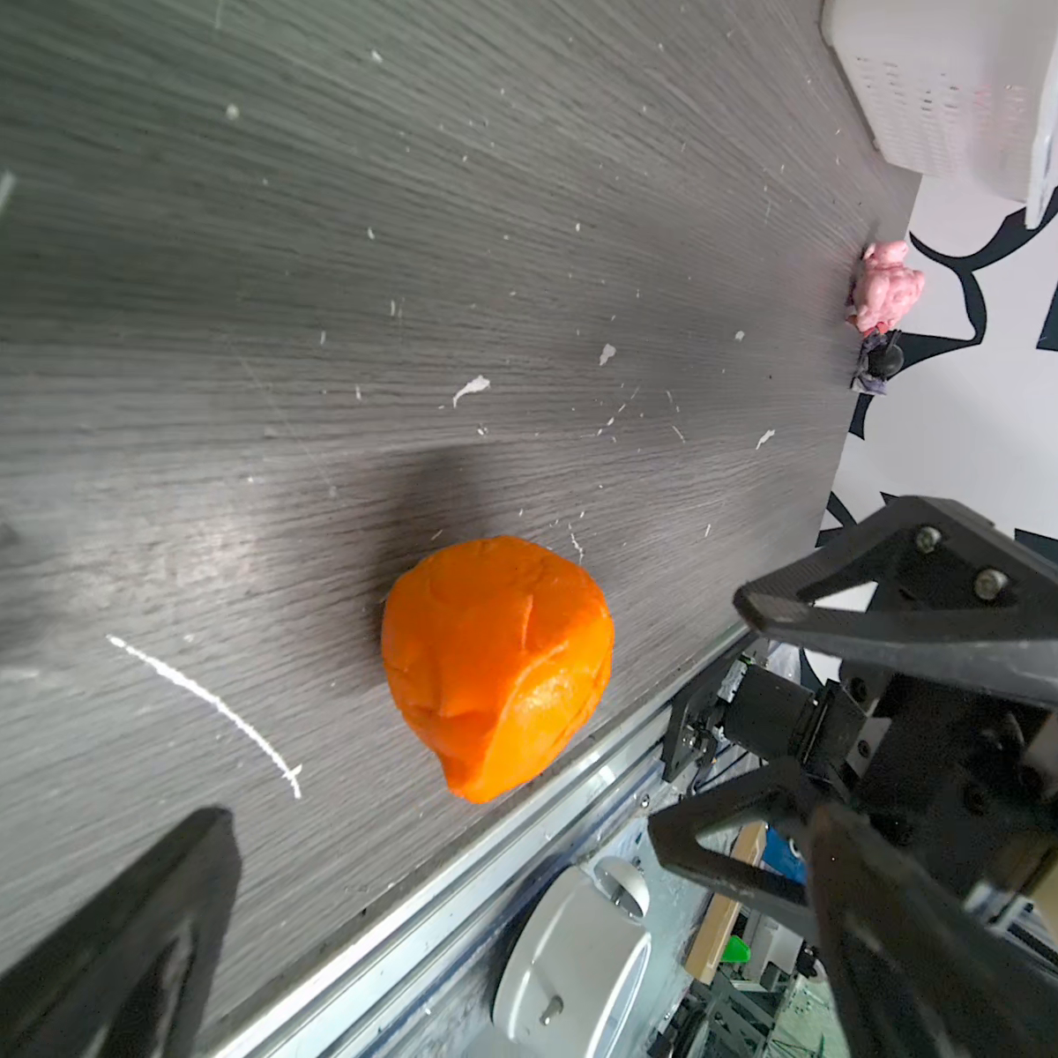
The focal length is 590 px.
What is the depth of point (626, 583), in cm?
30.7
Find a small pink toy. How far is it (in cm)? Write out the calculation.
Location: (887, 288)
Edges: (857, 280), (918, 297)
Apparent size = sqrt((918 - 857)**2 + (297 - 280)**2) = 63 px
Physical size ~ 5.0 cm
Depth = focal length * physical size / apparent size = 590 * 5.0 / 63 = 46.8 cm
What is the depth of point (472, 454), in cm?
18.7
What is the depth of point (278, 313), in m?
0.13
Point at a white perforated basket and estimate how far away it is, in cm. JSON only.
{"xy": [963, 71], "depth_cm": 26.3}
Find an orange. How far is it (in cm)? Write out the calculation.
Location: (499, 626)
Edges: (404, 717), (600, 589)
Apparent size = sqrt((600 - 404)**2 + (717 - 589)**2) = 234 px
Physical size ~ 5.9 cm
Depth = focal length * physical size / apparent size = 590 * 5.9 / 234 = 14.9 cm
